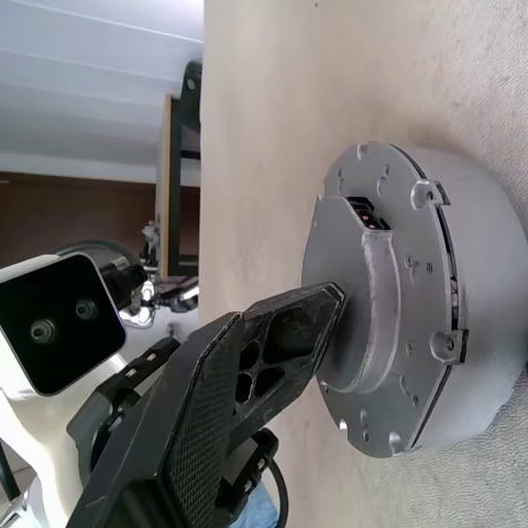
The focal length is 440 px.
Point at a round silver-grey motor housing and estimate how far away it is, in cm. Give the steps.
Position in the image: (417, 231)
Edges: (400, 148), (445, 445)
Span in pixels = sqrt((445 - 400)^2 + (445 - 148)^2) = 300 px
Actual span: about 6.8 cm
Distance = focal length * actual span / span in pixels = 440 * 6.8 / 300 = 10.0 cm
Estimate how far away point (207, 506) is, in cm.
7.2
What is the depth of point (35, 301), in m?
0.155
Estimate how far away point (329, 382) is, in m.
0.125
